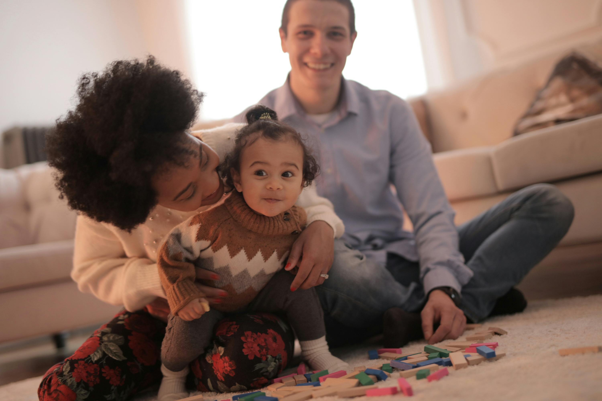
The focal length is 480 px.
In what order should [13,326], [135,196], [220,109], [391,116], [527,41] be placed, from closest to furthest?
[135,196]
[391,116]
[13,326]
[527,41]
[220,109]

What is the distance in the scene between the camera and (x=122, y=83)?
0.84m

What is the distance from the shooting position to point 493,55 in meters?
3.80

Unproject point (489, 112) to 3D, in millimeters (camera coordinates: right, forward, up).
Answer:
(983, 2486, 457)

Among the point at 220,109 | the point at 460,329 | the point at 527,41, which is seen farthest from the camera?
the point at 220,109

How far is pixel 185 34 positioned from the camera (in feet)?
14.5

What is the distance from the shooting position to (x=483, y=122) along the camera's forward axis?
249 centimetres

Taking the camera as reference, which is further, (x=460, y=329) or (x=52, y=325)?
(x=52, y=325)

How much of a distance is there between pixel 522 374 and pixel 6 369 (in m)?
1.73

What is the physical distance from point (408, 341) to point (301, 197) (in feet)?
1.38

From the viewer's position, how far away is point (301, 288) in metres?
1.01

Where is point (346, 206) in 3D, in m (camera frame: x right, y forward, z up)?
(0.13, 1.40, -0.02)

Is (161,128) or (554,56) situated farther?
(554,56)

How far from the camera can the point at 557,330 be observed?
95cm

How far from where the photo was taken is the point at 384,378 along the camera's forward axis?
809 millimetres

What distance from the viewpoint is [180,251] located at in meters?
0.92

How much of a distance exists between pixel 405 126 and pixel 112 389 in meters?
1.03

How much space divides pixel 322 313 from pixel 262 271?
0.17 meters

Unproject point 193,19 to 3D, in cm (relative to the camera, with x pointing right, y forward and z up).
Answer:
(-99, 441, 167)

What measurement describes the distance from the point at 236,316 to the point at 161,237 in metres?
0.26

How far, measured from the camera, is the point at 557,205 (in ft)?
3.99

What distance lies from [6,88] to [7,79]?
0.08 metres
